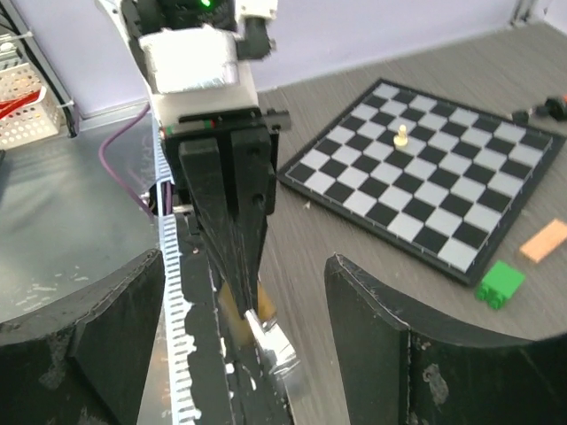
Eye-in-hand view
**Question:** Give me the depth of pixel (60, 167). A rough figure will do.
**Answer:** About 70 centimeters.

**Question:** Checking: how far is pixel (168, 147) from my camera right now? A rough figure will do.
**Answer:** It's about 22 centimeters away.

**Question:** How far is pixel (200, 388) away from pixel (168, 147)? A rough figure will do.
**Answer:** approx 32 centimeters

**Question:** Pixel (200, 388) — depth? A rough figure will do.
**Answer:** About 43 centimeters.

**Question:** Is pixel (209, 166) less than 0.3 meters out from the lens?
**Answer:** yes

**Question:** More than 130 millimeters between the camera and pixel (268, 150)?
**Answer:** yes

